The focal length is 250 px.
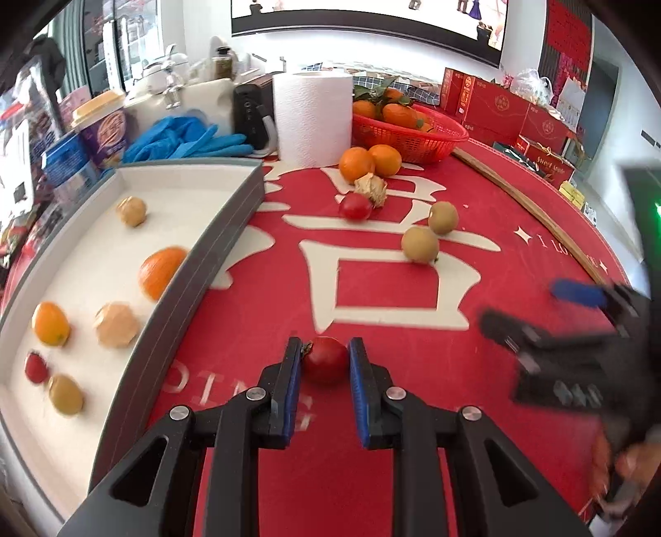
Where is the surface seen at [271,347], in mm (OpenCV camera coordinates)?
(-28, 35, 129)

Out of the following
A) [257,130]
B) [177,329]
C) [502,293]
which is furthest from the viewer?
[257,130]

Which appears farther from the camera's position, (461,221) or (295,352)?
(461,221)

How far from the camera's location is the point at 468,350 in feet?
0.424

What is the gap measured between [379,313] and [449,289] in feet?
0.181

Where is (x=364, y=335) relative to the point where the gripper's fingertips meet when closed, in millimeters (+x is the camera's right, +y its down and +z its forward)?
(22, -5, 5)

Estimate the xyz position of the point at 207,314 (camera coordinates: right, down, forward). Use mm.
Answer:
(-70, 19, 139)

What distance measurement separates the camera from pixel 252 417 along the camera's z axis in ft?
0.225

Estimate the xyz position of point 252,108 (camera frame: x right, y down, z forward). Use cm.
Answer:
(-8.0, -19.3, 22.7)

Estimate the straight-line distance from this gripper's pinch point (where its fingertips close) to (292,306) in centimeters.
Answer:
3.1

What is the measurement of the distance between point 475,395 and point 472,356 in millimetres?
24

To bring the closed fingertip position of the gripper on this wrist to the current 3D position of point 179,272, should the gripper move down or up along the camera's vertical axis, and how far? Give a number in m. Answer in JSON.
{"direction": "up", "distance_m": 0.039}

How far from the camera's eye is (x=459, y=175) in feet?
0.859

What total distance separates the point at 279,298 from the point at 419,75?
187.3 cm

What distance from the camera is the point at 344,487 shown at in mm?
87

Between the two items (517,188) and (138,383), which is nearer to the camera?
(138,383)

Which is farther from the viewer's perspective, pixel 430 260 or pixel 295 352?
pixel 430 260

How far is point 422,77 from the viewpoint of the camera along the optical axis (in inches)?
46.48

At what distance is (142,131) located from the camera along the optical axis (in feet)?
0.743

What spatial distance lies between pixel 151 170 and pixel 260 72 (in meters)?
0.218

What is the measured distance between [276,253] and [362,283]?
0.201ft

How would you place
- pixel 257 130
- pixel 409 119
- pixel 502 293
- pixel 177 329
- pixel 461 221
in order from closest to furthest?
1. pixel 177 329
2. pixel 502 293
3. pixel 461 221
4. pixel 409 119
5. pixel 257 130

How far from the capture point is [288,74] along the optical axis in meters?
0.190

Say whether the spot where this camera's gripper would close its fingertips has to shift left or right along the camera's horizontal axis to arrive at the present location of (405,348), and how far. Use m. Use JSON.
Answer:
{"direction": "right", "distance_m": 0.045}

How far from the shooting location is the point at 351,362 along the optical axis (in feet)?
0.335

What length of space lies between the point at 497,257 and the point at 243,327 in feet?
0.661

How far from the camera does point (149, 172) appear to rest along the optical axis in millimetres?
205
